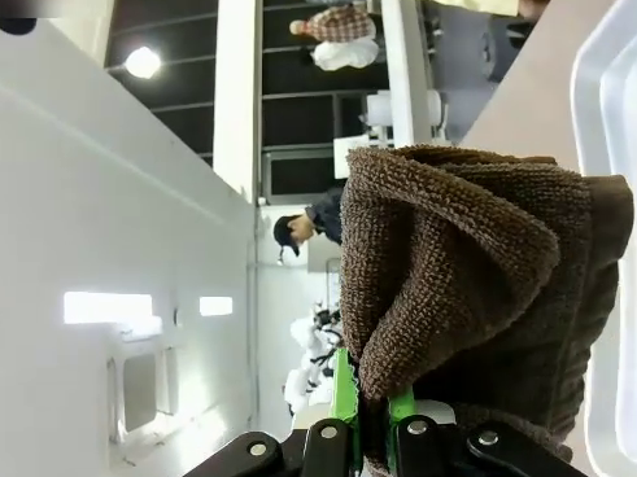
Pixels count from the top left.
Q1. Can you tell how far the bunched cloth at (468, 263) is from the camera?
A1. About 11 centimeters

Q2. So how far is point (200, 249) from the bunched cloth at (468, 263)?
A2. About 437 centimeters

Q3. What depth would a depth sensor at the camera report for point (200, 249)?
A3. About 433 centimeters

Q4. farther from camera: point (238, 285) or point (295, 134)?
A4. Point (295, 134)

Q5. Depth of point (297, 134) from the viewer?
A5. About 623 centimeters

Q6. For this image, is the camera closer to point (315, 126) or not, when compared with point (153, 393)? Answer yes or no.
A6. No

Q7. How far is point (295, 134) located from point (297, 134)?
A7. About 3 centimeters

